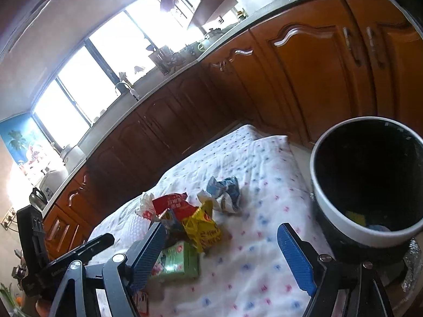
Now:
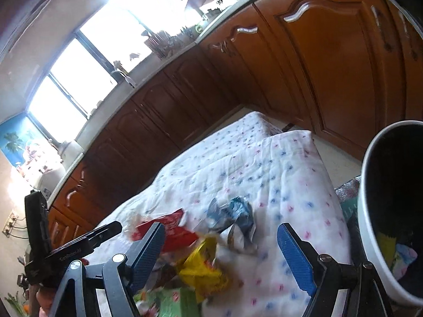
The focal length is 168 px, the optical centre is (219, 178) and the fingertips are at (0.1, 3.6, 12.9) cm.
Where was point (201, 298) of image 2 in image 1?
[199, 249]
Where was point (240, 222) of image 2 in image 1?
[230, 191]
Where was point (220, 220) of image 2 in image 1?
[215, 192]
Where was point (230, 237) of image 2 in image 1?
[222, 201]
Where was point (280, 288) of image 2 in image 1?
[258, 235]
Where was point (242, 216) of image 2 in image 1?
[231, 186]
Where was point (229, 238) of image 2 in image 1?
[221, 203]
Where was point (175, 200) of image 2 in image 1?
[180, 189]
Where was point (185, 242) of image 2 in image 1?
[188, 214]
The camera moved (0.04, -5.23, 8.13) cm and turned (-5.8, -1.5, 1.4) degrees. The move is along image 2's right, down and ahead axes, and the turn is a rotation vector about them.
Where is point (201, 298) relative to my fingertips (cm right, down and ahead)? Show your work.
Same point in image 1: (199, 249)
Lens distortion: too large to triangulate
Depth by eye ≈ 14.3 cm
Right of the camera ≈ -2.0 cm
Down from the camera ≈ 12.7 cm
From the fingertips = (right, down, depth) - fingertips = (-2.0, 12.7, 14.3) - (0.1, 3.6, 12.9) = (-2.1, 9.1, 1.4) cm
Would closing now pinch that exact spot? no
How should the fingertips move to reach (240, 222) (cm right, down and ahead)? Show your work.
Same point in image 1: (230, 191)
Lens distortion: small
With the camera's turn undone = (230, 191) rotated by (5.8, 1.5, -1.4) degrees = (235, 174)
Parallax in y = 174 - 222 = -48 px
Pixels from centre = 174 - 178 = -4 px
Depth = (focal length × move down - pixels from centre × move ahead) / parallax = (168 × (-5.23) - (-4) × 8.13) / (-48) = (-878.64 - (-32.52)) / (-48) = -846.12 / (-48) = 17.6 cm
Right of the camera = (x - centre x) × depth / focal length = (240 - 219) × 17.6 / 168 = 2.2 cm
Down from the camera = (y - centre y) × depth / focal length = (222 - 178) × 17.6 / 168 = 4.6 cm
From the fingertips = (right, down, depth) - fingertips = (2.2, 4.6, 17.6) - (0.1, 3.6, 12.9) = (2.1, 1.0, 4.7) cm
Would closing now pinch that exact spot? no
